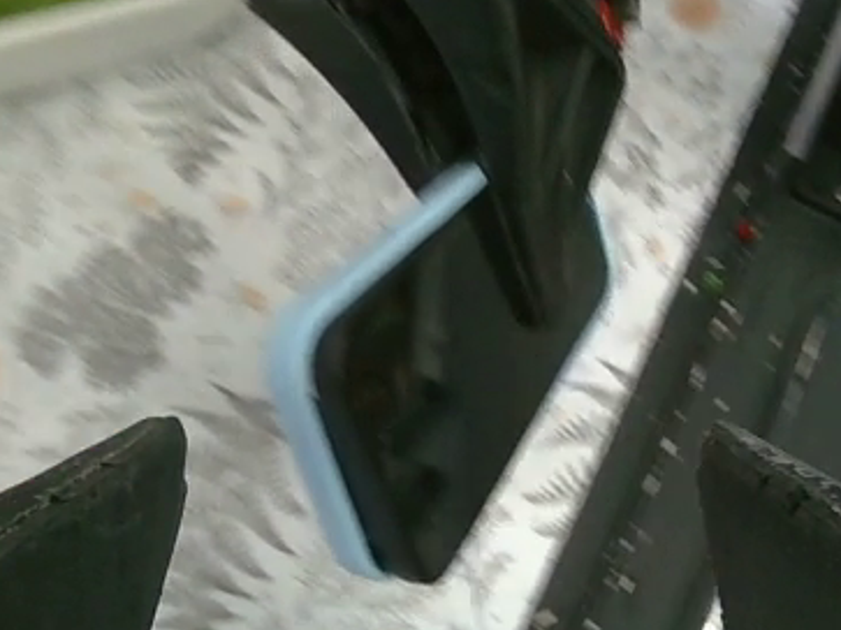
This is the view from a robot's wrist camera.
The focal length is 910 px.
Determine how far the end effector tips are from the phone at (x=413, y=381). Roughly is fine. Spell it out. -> Six centimetres
